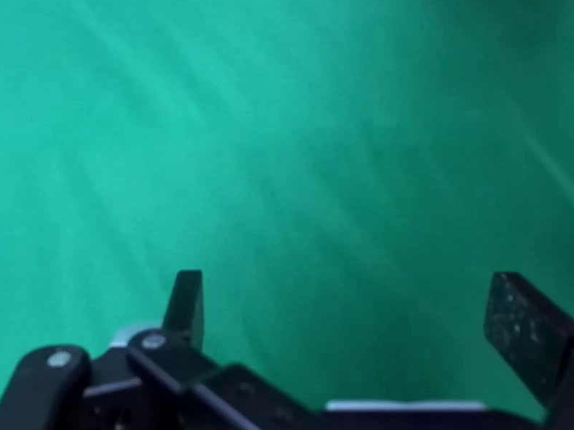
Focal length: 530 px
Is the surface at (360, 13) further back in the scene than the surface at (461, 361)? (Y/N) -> Y
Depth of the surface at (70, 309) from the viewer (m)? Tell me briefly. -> The surface at (70, 309) is at a depth of 0.273 metres.
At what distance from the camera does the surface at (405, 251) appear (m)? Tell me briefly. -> The distance between the lens and the surface at (405, 251) is 0.318 metres.
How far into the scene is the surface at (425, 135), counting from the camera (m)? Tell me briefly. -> The distance between the lens and the surface at (425, 135) is 0.350 metres.
